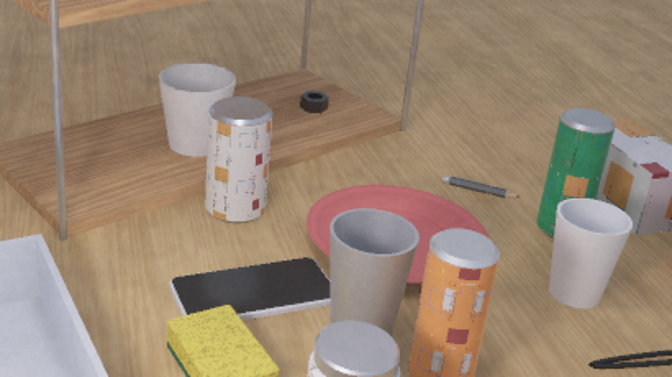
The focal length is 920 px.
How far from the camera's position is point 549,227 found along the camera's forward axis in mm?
1009

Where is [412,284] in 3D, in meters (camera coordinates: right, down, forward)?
(0.072, 0.092, 0.912)

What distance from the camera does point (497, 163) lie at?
115.9 cm

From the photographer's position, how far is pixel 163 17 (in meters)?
1.519

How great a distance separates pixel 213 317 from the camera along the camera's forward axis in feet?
2.573

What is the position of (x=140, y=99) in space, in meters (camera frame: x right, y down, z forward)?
(-0.267, -0.121, 1.222)

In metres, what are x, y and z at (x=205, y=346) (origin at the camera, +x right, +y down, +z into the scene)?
(-0.107, 0.129, 0.750)

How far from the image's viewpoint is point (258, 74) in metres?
1.336

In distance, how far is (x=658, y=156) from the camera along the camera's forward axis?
103.9cm

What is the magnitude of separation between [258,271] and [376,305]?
15.8cm

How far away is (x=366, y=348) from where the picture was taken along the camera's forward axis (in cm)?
66.8

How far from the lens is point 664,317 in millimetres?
913

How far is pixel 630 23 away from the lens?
169.1 cm
